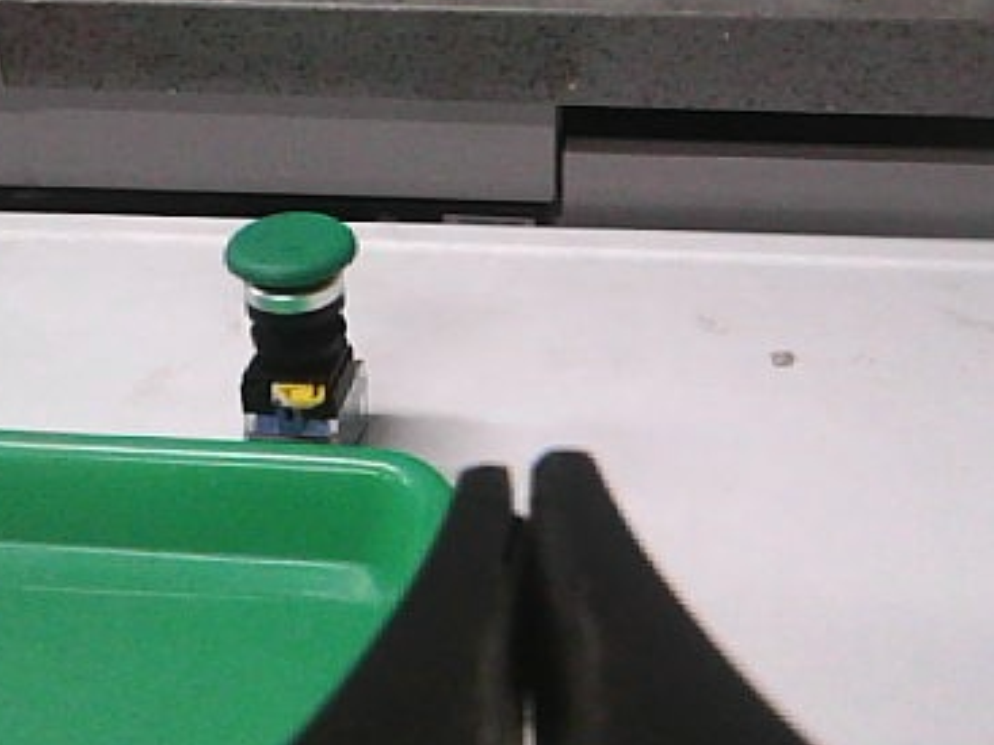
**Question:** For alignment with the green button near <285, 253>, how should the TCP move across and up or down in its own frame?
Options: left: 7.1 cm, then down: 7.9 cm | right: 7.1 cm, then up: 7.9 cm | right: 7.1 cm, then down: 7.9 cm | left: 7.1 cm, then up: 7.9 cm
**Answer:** left: 7.1 cm, then down: 7.9 cm

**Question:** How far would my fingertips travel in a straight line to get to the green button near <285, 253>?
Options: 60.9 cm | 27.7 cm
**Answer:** 27.7 cm

